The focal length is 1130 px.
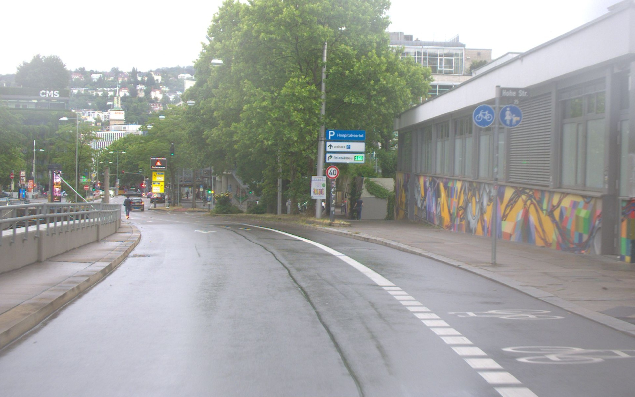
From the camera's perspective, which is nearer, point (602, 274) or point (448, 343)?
point (448, 343)

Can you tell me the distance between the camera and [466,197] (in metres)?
43.4

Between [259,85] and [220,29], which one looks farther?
[220,29]

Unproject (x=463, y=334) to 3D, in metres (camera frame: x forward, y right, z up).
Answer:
(11.78, 1.54, -1.44)

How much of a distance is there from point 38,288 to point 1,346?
5549mm

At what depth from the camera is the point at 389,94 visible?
57.0 m

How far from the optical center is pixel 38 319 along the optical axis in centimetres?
1179

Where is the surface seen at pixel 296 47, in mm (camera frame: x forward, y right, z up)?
(57876, -968, 7434)

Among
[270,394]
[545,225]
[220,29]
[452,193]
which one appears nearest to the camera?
[270,394]

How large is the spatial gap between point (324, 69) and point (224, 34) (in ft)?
42.8

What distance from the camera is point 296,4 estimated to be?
58276 mm

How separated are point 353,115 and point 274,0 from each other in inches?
292

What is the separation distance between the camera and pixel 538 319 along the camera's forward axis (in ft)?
42.9

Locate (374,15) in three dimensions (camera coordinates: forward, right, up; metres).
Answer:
(61.34, 3.20, 9.62)

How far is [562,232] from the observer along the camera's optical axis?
87.9 feet

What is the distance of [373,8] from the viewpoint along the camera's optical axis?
60.8 m

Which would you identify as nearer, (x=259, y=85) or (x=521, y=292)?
(x=521, y=292)

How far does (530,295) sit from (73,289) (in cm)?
629

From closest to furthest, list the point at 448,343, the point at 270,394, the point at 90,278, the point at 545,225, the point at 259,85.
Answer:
the point at 270,394 < the point at 448,343 < the point at 90,278 < the point at 545,225 < the point at 259,85

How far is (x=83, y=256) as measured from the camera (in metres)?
23.5

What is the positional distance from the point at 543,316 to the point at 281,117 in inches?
1688

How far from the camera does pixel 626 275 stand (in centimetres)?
1878

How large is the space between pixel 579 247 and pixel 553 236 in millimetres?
2868
